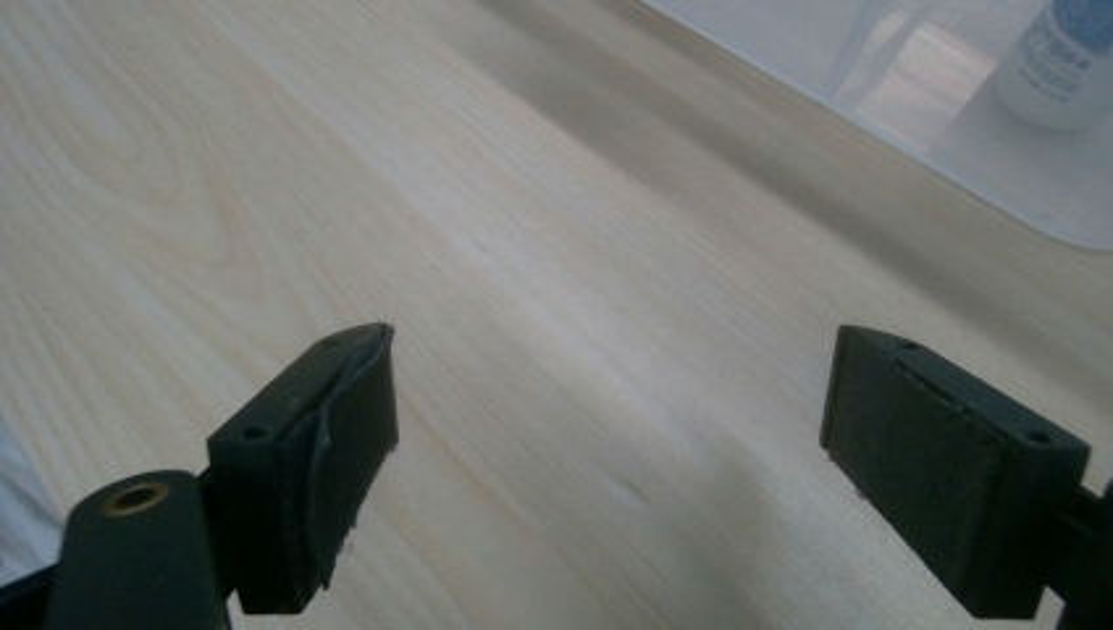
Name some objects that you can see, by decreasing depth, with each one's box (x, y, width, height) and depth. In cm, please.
1. clear plastic container: [646, 0, 467, 249], 16.9 cm
2. white bottle: [990, 0, 123, 129], 15.0 cm

